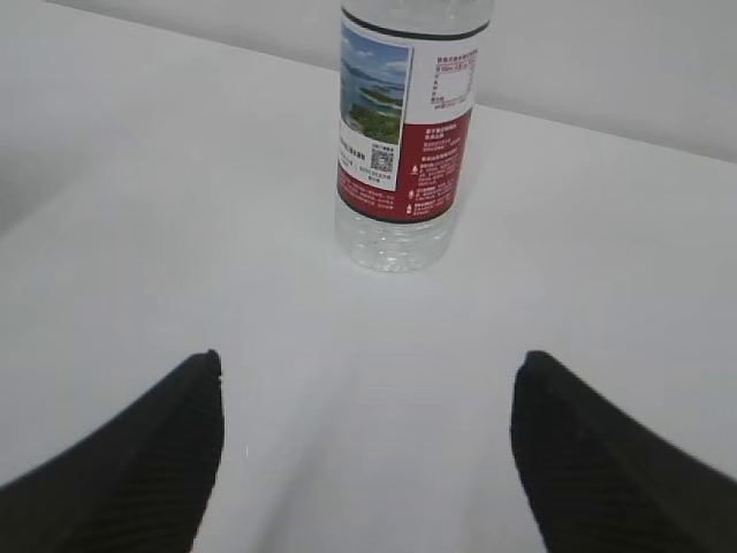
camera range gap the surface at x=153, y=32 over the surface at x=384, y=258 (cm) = 23.1
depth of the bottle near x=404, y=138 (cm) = 24.6
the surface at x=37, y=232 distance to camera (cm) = 30.4
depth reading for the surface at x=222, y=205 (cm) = 33.2
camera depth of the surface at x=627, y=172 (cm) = 38.7
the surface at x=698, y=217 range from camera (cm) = 35.1
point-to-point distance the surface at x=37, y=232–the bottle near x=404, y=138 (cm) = 20.5
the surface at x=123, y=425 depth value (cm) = 8.5
